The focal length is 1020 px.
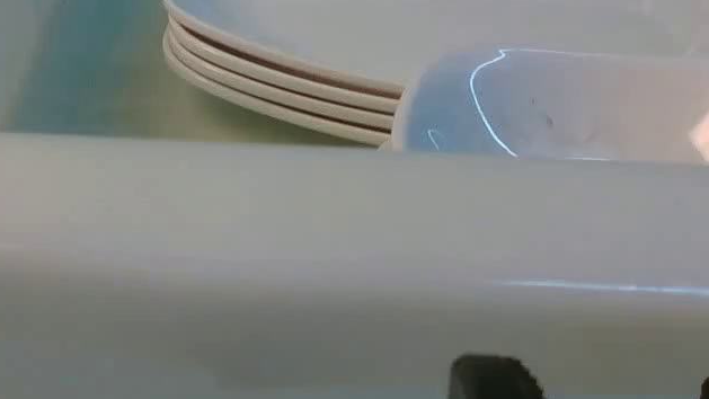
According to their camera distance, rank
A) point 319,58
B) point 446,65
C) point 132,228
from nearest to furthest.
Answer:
point 132,228 → point 446,65 → point 319,58

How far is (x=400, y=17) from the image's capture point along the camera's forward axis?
42.0cm

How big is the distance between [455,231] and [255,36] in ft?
0.878

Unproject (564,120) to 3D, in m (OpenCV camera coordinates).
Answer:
(0.062, -0.024, 0.310)

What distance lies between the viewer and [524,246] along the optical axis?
5.33 inches

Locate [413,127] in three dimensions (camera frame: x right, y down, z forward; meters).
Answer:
(0.015, -0.019, 0.266)

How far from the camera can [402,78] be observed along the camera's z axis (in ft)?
1.253

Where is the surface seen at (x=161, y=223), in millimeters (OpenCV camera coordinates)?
(-25, 3, 131)

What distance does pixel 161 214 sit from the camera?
0.436 ft

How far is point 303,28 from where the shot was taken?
405mm

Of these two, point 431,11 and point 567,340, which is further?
point 431,11

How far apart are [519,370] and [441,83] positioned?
7.39 inches

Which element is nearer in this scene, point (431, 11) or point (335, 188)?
point (335, 188)

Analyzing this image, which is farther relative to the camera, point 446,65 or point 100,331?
point 446,65

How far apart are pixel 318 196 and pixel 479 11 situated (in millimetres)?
304

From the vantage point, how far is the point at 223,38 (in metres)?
0.364

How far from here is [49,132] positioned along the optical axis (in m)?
0.394

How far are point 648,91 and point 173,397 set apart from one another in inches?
7.78

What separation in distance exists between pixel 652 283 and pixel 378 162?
0.039m

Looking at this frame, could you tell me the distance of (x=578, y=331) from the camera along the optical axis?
0.433ft

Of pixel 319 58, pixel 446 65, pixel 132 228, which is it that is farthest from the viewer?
pixel 319 58

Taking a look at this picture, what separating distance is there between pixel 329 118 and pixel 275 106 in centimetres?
2.1

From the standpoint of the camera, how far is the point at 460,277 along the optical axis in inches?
5.11
